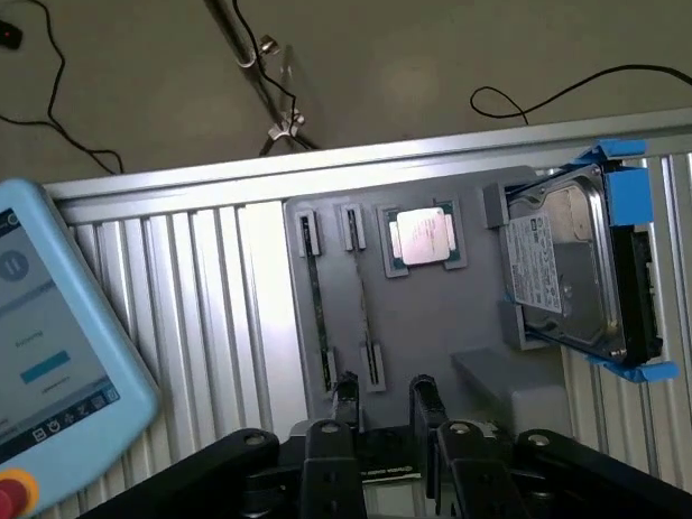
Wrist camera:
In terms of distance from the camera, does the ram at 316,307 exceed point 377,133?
nope

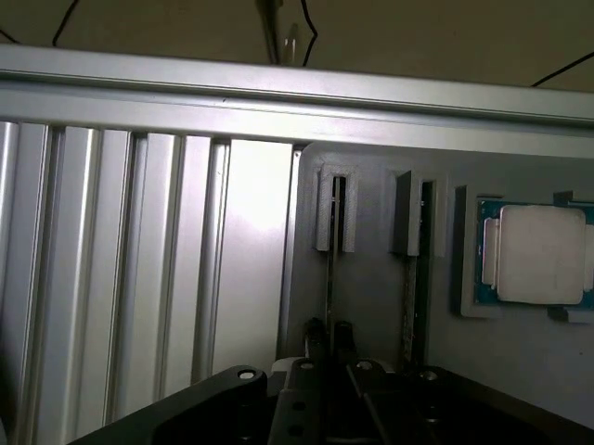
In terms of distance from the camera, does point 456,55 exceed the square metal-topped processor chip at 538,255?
yep

